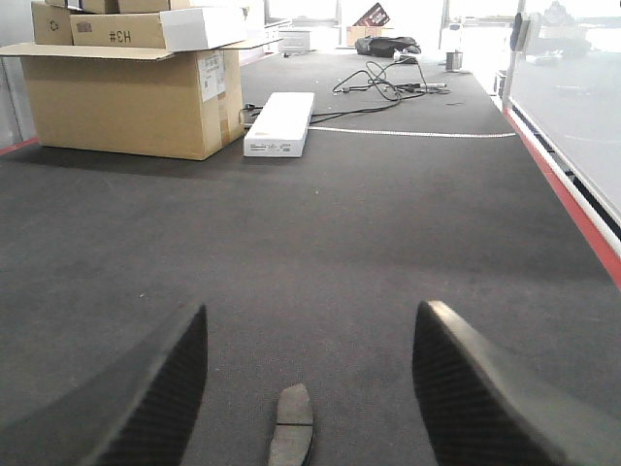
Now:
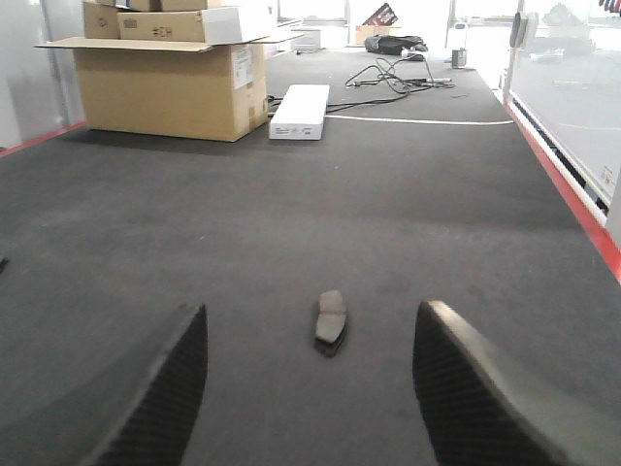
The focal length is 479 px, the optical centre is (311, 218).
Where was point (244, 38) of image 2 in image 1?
[209, 44]
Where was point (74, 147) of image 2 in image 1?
[18, 168]
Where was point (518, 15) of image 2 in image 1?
[519, 15]
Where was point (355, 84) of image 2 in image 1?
[343, 91]
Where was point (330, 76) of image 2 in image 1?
[317, 81]
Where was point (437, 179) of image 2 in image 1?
[432, 208]
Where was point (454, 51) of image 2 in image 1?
[449, 54]
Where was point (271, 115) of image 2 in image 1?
[248, 127]
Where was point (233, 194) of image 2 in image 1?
[191, 231]
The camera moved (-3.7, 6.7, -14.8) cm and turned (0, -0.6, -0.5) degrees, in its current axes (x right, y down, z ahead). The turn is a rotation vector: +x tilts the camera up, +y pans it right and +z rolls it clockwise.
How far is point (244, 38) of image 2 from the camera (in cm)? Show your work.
Same point in image 1: (209, 44)
Lens distortion: small
With the camera's turn undone = (209, 44) rotated by (0, 0.6, 0.5) degrees = (216, 44)
Parallax in x = 216 - 244 = -28 px
Pixels from centre = 216 - 311 = -95 px
Depth = (focal length * move right - pixels from centre * move ahead) / parallax = (479 * (-3.7) - (-95) * (-14.8)) / (-28) = (-1772.3 - 1406) / (-28) = -3178.3 / (-28) = 113.5 cm
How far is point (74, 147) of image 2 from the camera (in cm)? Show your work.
Same point in image 1: (18, 168)
Lens distortion: small
With the camera's turn undone = (18, 168) rotated by (0, 0.6, 0.5) degrees = (25, 166)
Parallax in x = 25 - 74 = -49 px
Pixels from centre = 25 - 311 = -286 px
Depth = (focal length * move right - pixels from centre * move ahead) / parallax = (479 * (-3.7) - (-286) * (-14.8)) / (-49) = (-1772.3 - 4232.8) / (-49) = -6005.1 / (-49) = 122.6 cm
